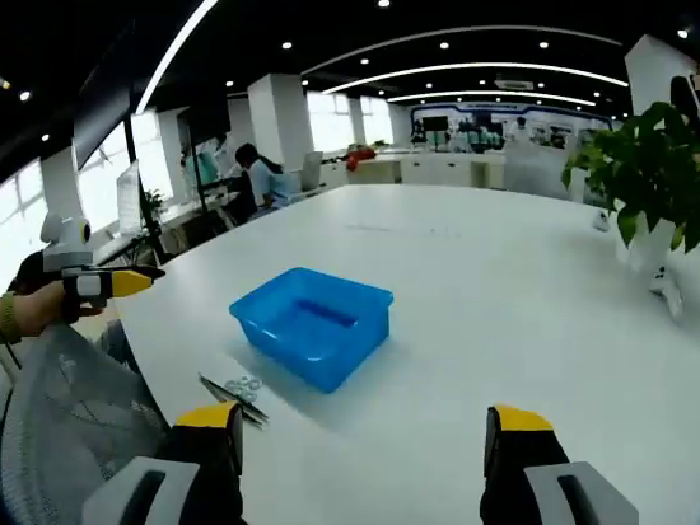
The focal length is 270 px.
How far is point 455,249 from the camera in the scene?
1.580 ft

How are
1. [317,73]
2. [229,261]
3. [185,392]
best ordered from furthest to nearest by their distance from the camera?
[317,73] > [229,261] > [185,392]

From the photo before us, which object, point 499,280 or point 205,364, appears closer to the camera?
point 205,364

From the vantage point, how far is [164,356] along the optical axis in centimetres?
30.3

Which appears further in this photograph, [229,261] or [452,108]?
[452,108]

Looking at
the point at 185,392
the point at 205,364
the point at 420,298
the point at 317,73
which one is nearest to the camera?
the point at 185,392

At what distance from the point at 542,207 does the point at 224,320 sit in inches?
35.03

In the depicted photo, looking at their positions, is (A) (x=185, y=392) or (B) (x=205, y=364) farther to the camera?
(B) (x=205, y=364)

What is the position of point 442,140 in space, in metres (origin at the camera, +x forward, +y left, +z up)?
(4.845, -1.840, 2.516)

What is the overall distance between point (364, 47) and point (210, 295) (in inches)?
162.37

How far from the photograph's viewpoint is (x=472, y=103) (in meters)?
4.459

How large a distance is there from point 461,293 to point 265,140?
4.137 metres

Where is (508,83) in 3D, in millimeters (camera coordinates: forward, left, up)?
(3737, -3042, 3624)

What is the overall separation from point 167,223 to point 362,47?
3479 mm

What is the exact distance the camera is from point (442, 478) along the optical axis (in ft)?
0.456

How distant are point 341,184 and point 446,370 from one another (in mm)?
3168

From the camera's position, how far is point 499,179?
354.9 cm

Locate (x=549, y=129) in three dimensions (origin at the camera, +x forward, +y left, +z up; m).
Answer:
(3.558, -3.680, 2.606)

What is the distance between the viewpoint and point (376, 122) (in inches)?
215.45

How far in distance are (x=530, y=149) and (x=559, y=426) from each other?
1.686 meters

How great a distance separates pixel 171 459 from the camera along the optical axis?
0.171 feet

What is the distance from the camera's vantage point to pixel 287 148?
12.159 ft

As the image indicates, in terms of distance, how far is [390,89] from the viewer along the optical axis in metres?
5.184
